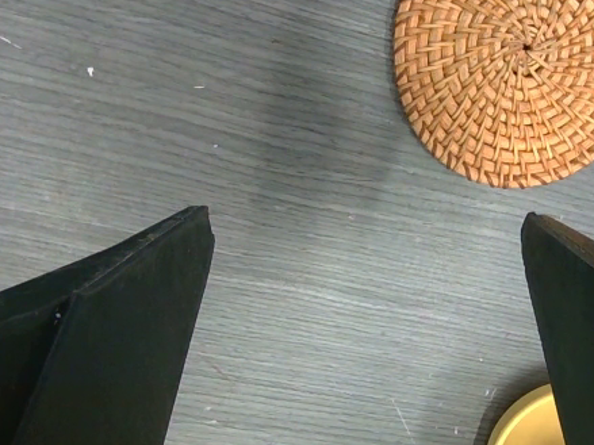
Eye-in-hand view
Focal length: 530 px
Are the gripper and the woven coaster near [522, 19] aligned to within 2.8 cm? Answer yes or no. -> no
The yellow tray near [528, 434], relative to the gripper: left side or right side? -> right
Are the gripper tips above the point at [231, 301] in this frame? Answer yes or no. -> yes
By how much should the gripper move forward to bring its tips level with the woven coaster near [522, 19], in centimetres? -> 8.7 cm
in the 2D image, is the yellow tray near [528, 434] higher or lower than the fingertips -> lower
